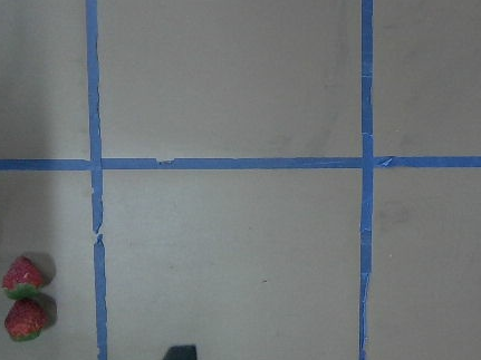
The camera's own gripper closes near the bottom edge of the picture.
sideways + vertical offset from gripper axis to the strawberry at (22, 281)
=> left 26.6 cm / down 6.9 cm
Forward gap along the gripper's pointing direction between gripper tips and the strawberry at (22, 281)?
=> approx. 27.8 cm
